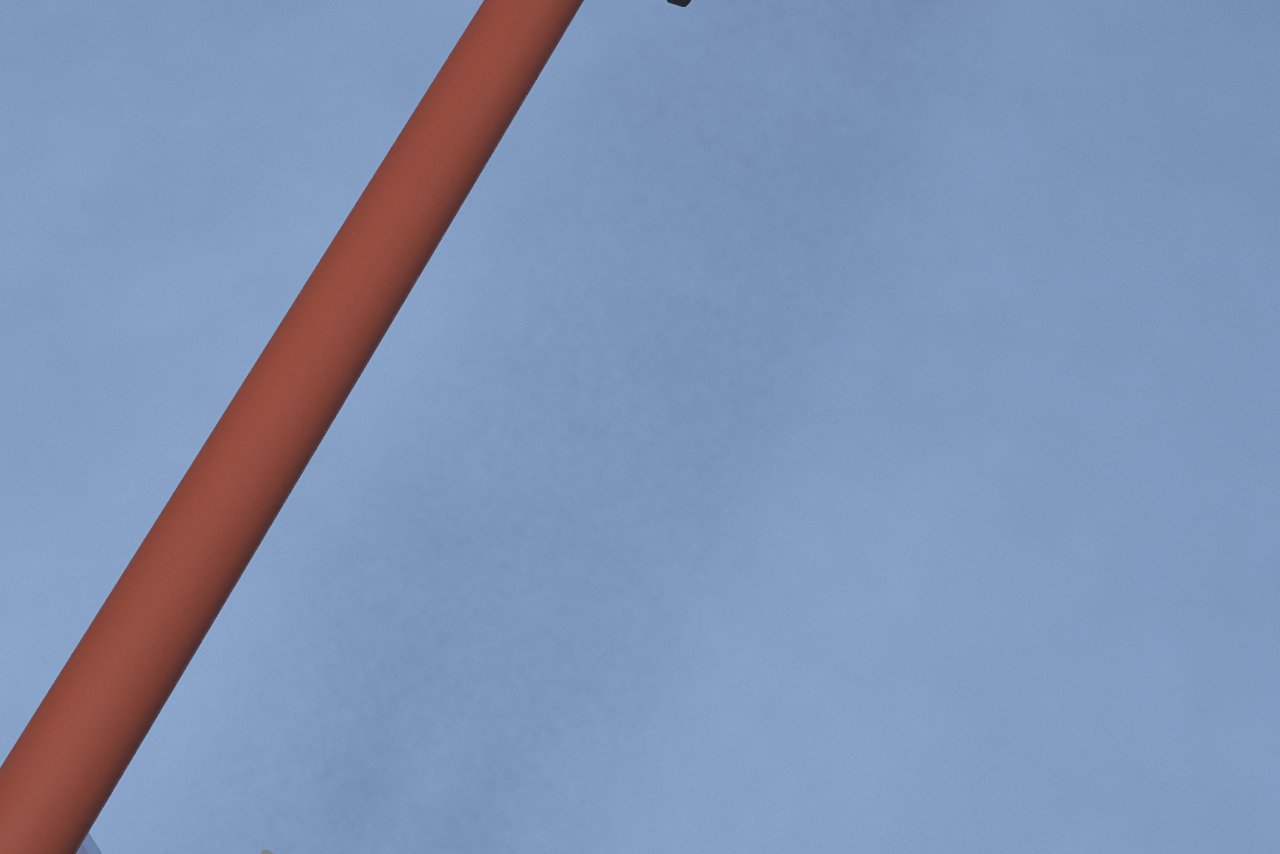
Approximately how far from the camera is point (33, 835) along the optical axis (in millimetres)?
223

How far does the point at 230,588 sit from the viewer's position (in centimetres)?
24.5

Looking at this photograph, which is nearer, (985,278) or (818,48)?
(985,278)

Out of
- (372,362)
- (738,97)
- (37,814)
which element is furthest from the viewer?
(738,97)

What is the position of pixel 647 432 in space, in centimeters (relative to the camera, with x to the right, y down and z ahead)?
(0.2, 0.1, 45.9)

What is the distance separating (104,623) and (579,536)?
0.710ft

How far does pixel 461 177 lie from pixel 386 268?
0.068 feet

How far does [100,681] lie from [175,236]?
10.91 inches

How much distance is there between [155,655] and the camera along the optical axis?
235 mm

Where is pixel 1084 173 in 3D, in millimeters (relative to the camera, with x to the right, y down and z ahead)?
(122, -70, 498)

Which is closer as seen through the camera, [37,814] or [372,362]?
[37,814]

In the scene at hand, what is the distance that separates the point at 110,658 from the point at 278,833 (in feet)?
0.62

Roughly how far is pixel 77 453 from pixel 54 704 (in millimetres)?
238

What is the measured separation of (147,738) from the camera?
42.1 cm

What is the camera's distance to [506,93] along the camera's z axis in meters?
0.28

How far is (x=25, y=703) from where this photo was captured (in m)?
0.42

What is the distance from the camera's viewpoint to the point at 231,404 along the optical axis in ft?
0.83

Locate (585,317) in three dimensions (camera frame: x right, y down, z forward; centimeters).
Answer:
(-1.4, -2.9, 47.6)

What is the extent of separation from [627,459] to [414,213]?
0.19 m

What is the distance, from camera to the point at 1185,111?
20.01 inches

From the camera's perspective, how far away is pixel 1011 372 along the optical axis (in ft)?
1.53

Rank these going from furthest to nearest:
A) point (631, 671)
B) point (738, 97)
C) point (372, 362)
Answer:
point (738, 97) > point (372, 362) > point (631, 671)
